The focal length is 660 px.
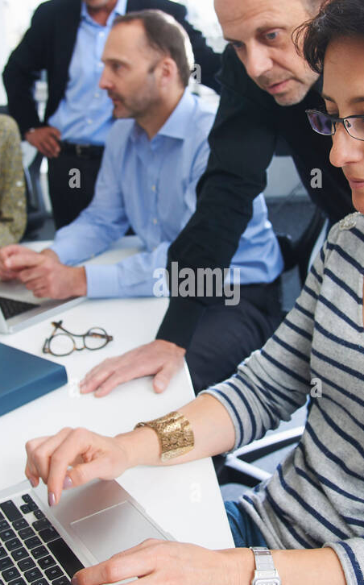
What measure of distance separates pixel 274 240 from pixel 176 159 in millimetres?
387

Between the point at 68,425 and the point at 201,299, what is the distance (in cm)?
45

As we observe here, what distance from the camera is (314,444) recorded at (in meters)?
0.98

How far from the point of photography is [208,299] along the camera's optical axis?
1415 mm

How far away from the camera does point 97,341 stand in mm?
1385

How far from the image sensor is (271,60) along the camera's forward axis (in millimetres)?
1355

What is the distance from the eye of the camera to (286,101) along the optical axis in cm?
142

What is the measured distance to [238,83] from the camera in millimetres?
1600

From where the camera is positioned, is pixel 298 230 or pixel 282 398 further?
pixel 298 230

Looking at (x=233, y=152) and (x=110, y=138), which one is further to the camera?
(x=110, y=138)

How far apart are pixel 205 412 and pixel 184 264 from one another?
21.4 inches

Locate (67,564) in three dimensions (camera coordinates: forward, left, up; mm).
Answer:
(722, 128, -303)

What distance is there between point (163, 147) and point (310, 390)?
1.18m

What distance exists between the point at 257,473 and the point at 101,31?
6.51 feet

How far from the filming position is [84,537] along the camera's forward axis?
2.50ft

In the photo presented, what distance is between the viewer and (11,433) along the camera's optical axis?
104 centimetres

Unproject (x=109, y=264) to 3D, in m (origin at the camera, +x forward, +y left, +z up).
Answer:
(1.72, 0.19, 0.07)

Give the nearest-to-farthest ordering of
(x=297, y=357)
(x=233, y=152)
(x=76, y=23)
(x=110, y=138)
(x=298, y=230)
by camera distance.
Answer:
(x=297, y=357) < (x=233, y=152) < (x=110, y=138) < (x=76, y=23) < (x=298, y=230)

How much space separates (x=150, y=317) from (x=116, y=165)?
81 cm

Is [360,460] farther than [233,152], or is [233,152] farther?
[233,152]

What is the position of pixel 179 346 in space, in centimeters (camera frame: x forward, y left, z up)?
(131, 0, -11)

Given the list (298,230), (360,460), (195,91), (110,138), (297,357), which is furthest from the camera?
(195,91)

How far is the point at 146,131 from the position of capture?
2130mm
